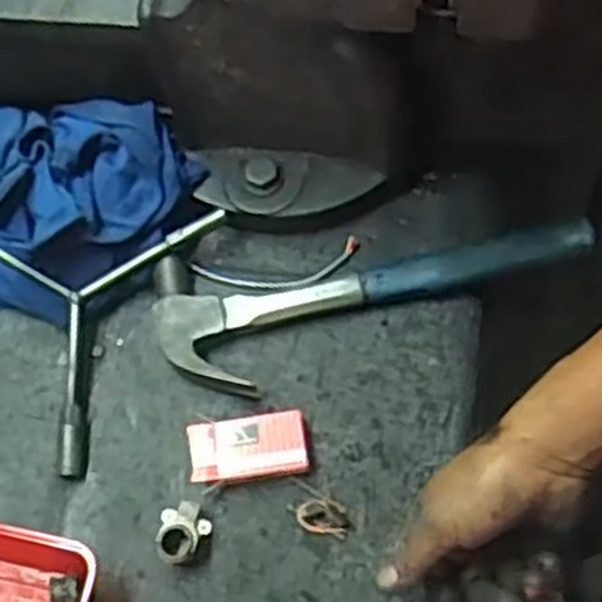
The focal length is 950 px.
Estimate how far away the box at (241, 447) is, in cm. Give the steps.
Opposite edges: (189, 457), (309, 440)
Actual span across the view ≈ 8.7 cm
Span in the image = √((309 - 189)² + (457 - 440)²) = 121 px
Depth = focal length × actual span / span in the image = 950 × 8.7 / 121 = 68.3 cm
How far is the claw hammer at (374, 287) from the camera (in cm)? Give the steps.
Opposite edges: (154, 329), (592, 248)
Actual span across the view ≈ 33.2 cm
Span in the image = √((592 - 154)² + (329 - 248)²) = 445 px
Depth = focal length × actual span / span in the image = 950 × 33.2 / 445 = 70.9 cm
